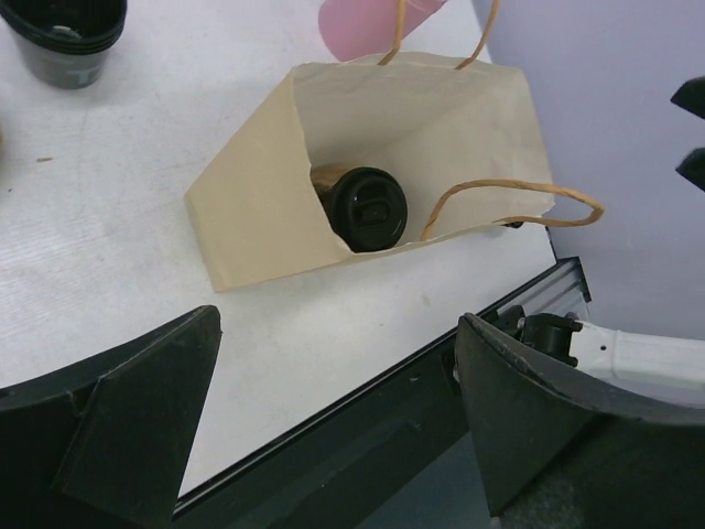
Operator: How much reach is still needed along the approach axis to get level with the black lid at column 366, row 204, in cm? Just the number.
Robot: 23.7
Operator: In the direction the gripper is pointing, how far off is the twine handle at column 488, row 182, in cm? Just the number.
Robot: 18.5
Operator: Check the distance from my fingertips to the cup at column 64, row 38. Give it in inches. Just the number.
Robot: 13.1
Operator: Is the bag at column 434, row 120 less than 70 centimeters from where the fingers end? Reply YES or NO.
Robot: YES
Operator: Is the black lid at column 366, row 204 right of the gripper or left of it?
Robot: right
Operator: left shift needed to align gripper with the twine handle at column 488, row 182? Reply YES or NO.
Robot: NO
